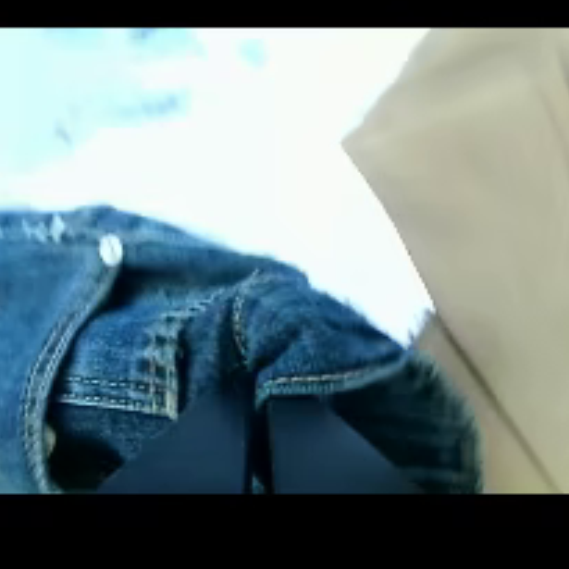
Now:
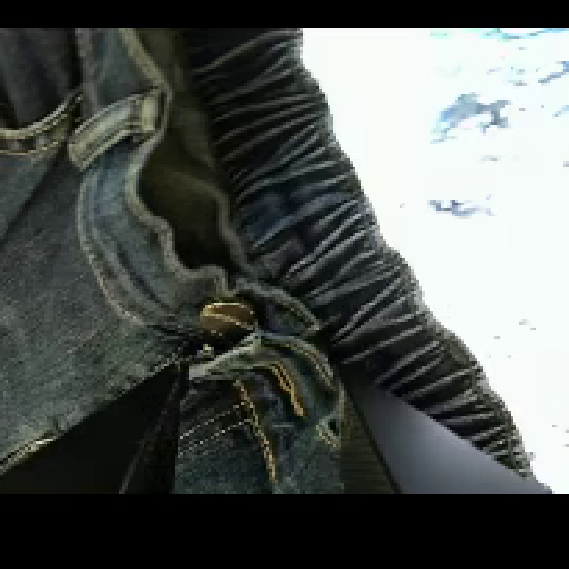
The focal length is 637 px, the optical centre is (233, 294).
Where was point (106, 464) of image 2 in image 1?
on the gripper
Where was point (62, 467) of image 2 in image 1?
on the gripper
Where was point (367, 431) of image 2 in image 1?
on the gripper
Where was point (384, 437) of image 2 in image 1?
on the gripper
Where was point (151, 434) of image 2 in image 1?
on the gripper
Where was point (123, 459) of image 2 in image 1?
on the gripper
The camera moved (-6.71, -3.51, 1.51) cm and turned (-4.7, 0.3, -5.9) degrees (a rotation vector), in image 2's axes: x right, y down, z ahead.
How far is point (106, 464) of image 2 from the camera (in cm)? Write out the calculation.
In image 1: it moves with the camera, so can't triangulate
Estimated depth ~ 11.2 cm
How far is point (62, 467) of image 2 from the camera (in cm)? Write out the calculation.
In image 1: it moves with the camera, so can't triangulate
Estimated depth ~ 11.1 cm
